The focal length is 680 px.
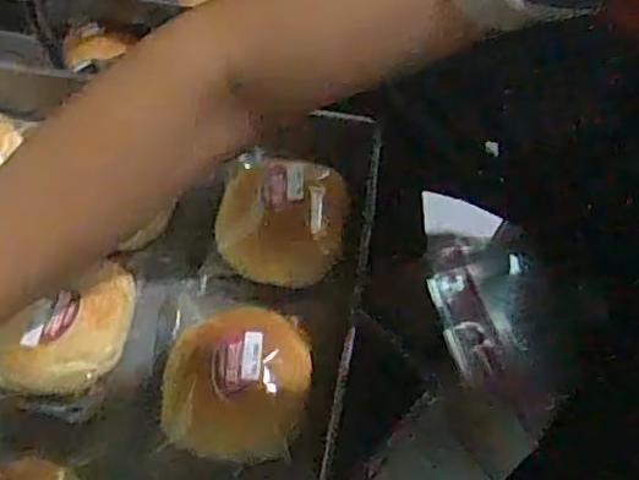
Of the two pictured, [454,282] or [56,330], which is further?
[454,282]

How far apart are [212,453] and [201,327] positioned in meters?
0.08

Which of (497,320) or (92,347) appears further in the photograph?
(497,320)

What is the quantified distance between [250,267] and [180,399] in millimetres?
98

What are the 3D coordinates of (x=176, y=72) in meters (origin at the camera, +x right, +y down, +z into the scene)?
(-0.064, -0.075, 0.304)

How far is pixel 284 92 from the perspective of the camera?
0.31m

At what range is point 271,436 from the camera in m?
0.43

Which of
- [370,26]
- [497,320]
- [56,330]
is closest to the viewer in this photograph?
[370,26]

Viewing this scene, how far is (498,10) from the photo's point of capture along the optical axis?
0.26 meters

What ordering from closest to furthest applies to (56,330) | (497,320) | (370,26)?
(370,26) → (56,330) → (497,320)

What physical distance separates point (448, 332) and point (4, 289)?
37.2 cm

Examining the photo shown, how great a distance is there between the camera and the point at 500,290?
0.59 metres

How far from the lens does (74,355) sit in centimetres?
43.4

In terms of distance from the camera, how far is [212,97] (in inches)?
12.19

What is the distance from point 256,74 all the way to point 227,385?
7.84 inches

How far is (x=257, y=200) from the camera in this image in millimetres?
463

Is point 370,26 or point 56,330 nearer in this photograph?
point 370,26

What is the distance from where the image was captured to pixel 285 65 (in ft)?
0.98

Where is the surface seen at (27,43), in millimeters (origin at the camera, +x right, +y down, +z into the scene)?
(-403, -271, 940)

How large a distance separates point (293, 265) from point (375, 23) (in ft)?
0.70

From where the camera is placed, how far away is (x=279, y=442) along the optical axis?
43.3 cm

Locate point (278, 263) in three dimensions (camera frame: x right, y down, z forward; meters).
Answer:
(-0.028, 0.016, 0.464)

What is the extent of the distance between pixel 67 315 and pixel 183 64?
0.21m
